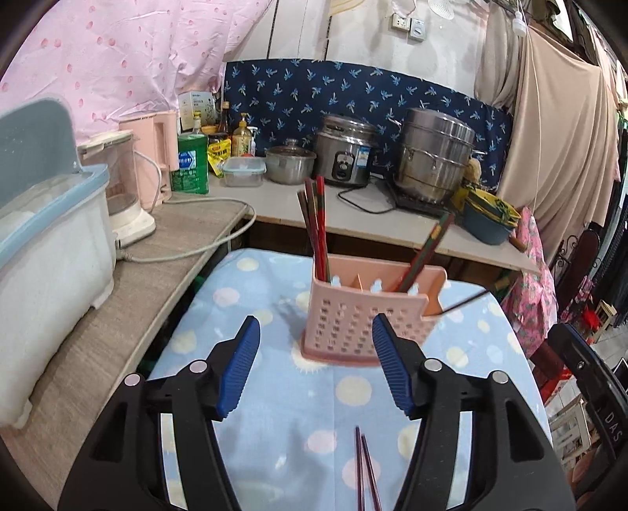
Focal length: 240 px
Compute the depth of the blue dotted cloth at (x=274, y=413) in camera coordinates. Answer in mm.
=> 254
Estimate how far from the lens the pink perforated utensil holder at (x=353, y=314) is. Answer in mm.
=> 273
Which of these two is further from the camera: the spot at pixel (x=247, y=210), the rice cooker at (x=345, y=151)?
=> rice cooker at (x=345, y=151)
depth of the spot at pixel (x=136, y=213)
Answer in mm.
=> 420
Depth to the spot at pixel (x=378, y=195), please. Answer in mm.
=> 889
